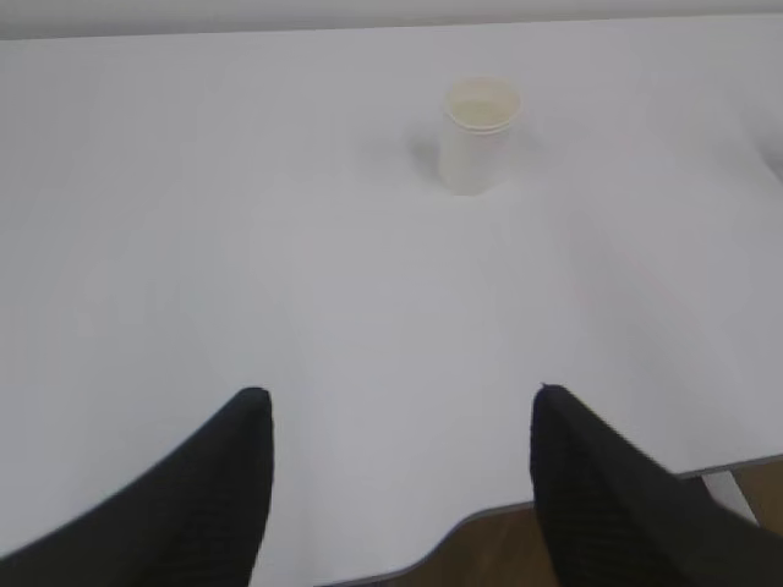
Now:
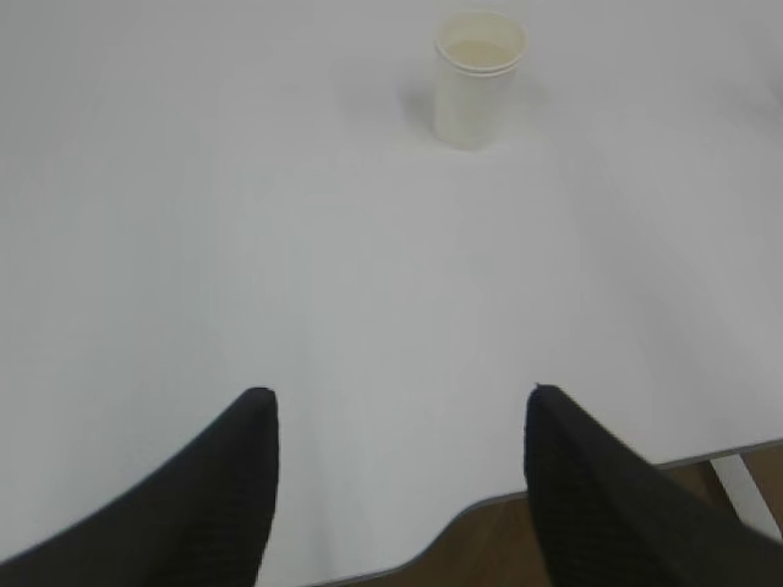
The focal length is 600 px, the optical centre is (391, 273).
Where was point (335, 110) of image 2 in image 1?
[351, 160]
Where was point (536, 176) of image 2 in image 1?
[531, 221]
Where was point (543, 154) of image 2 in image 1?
[538, 201]
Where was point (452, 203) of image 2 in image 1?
[455, 245]
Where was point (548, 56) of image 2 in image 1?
[543, 113]
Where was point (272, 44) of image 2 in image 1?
[294, 101]
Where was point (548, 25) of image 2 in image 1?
[543, 84]
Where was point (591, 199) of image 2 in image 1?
[581, 243]
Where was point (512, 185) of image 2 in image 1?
[509, 229]
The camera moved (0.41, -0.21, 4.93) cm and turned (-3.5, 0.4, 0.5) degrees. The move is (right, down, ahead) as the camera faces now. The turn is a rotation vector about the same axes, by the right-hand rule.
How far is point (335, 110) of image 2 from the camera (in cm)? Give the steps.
Same point in image 1: (351, 160)
Lens distortion: small
Corrected for the turn = (351, 160) rotated by (3.5, -0.4, -0.5) degrees = (345, 122)
Disparity in y = 122 - 110 = 12 px
Pixels from centre = 122 - 273 = -151 px
Depth = (focal length * move down - pixels from centre * move ahead) / disparity = (600 * (-0.21) - (-151) * 4.93) / 12 = (-126 - (-744.43)) / 12 = 618.43 / 12 = 51.5 cm
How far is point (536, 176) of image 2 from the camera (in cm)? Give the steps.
Same point in image 1: (531, 221)
Lens distortion: small
Corrected for the turn = (531, 221) rotated by (3.5, -0.4, -0.5) degrees = (527, 183)
Disparity in x = 527 - 536 = -9 px, too small to triangulate
Estimated depth ~ 48.9 cm
